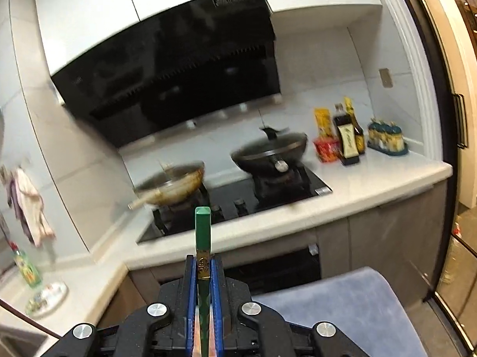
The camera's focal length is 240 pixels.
Of the grey-blue cloth at (359,300) and the pan at (175,183), which is a longer way from the camera? Return JSON.
Answer:
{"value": "pan"}
Next: overall length of the pan at (175,183). (Unit: centimeters) Return JSON.
Answer:
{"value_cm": 28.2}
